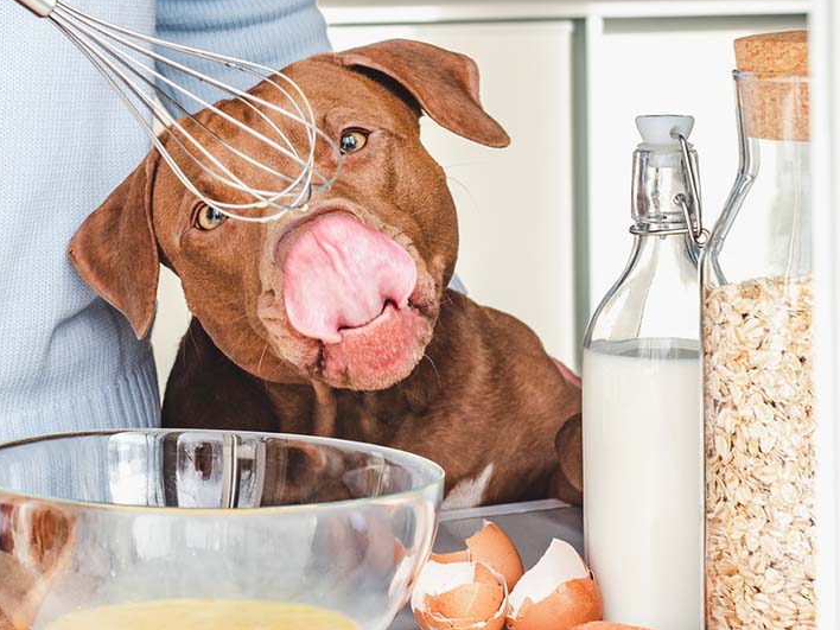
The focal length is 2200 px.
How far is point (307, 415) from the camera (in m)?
1.189
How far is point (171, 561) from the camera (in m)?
0.853
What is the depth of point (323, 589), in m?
0.862
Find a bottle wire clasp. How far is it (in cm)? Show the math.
Location: (692, 195)
Endpoints: (682, 134), (698, 250)
Span in the image = √((698 − 682)² + (250 − 134)²) = 117 px
Actual span ≈ 5.1 cm
Depth = focal length × actual span ÷ span in the image = 2200 × 5.1 ÷ 117 = 95.9 cm
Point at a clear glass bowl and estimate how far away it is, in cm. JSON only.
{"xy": [201, 555], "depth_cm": 85.0}
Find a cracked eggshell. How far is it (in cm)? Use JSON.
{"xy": [553, 598], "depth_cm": 94.2}
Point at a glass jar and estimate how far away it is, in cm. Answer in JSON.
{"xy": [763, 370], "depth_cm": 87.1}
